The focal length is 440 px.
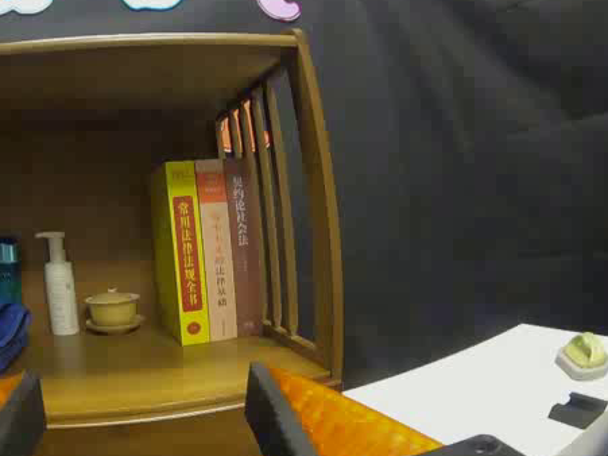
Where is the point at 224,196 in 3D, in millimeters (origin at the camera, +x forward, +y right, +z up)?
(633, -115, 53)

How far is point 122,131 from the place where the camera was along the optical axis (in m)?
0.749

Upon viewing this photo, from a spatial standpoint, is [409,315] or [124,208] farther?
[409,315]

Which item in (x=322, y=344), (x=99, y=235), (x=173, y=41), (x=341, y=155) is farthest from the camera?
(x=341, y=155)

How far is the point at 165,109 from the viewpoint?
2.184ft

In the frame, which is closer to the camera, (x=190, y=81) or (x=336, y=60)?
(x=190, y=81)

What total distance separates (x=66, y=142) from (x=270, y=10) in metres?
1.021

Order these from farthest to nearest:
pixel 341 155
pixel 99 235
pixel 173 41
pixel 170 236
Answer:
pixel 341 155 → pixel 99 235 → pixel 170 236 → pixel 173 41

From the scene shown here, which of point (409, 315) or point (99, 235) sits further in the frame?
point (409, 315)

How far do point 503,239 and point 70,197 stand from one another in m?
1.274

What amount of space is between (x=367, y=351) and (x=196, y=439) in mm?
1136

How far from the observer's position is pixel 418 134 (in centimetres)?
155.8

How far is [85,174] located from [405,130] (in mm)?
1215

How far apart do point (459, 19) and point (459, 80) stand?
258 millimetres

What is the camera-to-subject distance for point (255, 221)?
0.652m

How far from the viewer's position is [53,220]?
69.2cm

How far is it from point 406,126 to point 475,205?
418 millimetres

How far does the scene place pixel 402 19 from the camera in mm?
1555

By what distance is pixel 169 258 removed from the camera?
2.085ft

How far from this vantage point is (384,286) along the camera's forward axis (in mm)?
1488

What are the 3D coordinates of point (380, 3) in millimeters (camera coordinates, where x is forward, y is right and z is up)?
(1588, 398, 1007)

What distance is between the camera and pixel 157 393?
0.420 meters

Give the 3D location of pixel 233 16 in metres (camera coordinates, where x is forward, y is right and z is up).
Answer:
(1.300, -0.180, 0.794)
